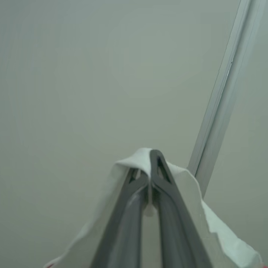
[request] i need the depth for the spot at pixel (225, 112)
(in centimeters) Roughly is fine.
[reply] ~46 centimeters
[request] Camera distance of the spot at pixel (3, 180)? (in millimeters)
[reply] ~365 millimeters
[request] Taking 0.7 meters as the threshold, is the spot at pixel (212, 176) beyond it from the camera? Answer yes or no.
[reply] no
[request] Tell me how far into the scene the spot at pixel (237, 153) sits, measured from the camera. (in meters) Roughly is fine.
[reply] ~0.47 meters
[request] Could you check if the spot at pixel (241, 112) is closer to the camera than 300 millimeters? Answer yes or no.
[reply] no
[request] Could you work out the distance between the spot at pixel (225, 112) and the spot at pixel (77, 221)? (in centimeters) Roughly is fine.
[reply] ~44 centimeters
